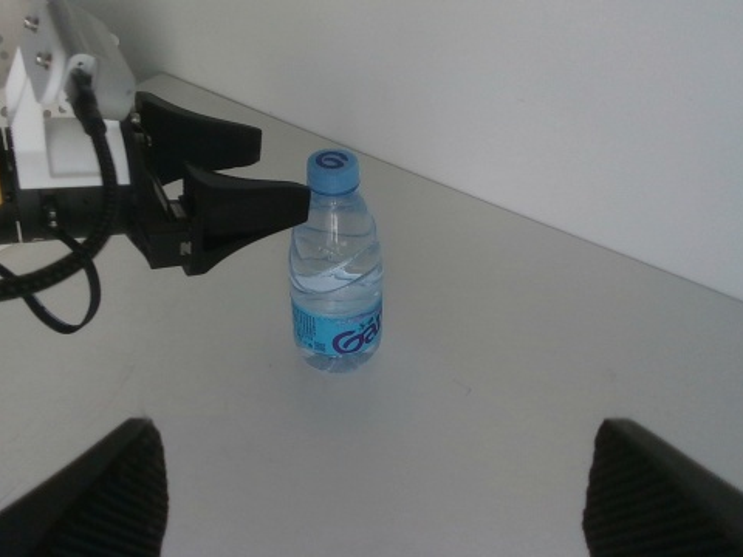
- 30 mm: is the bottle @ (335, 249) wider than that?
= yes
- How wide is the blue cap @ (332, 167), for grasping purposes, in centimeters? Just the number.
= 3.1
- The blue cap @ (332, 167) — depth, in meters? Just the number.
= 0.420
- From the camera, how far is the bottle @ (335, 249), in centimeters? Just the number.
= 43.5
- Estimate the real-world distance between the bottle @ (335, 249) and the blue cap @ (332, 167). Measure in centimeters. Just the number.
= 5.1
